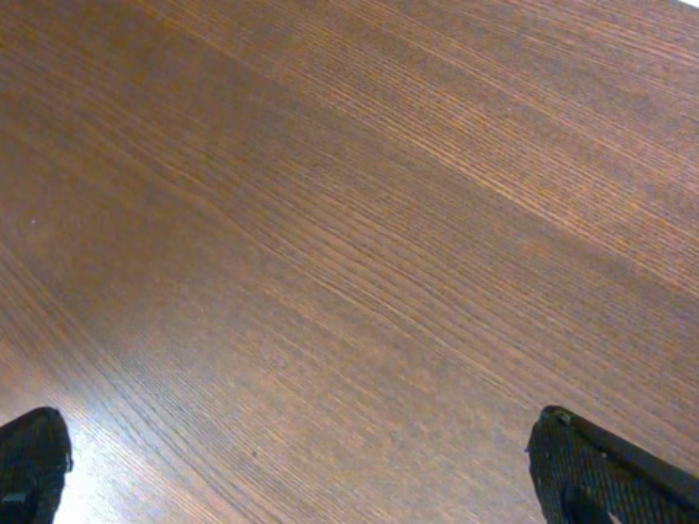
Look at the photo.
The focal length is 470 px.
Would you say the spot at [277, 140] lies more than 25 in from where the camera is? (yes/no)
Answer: no
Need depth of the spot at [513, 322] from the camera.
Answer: 11.8 in
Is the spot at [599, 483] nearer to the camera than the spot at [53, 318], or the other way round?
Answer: the spot at [599, 483]
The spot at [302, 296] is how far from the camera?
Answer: 12.5 in
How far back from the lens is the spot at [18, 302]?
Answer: 13.7 in
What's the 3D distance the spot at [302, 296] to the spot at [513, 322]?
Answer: 5.3 in
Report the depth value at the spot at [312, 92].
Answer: 12.8 in
